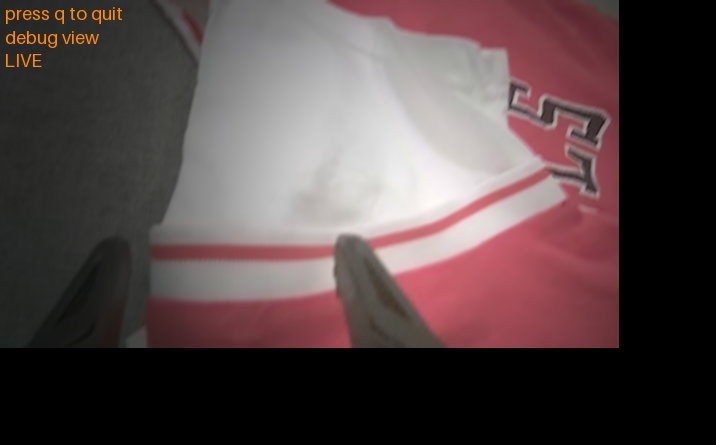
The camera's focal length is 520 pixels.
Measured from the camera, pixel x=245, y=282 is 0.12 metres away.
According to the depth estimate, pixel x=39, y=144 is 0.14 metres from the camera.
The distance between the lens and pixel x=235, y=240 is 0.12 metres.
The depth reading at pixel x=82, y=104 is 0.15 metres.
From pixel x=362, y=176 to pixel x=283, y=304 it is 0.05 metres.
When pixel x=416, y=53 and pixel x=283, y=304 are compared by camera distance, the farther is pixel x=416, y=53.
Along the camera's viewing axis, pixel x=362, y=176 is 0.16 metres out.
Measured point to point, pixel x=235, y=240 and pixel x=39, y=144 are 0.06 metres apart.
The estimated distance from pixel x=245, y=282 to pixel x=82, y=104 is 0.08 metres.
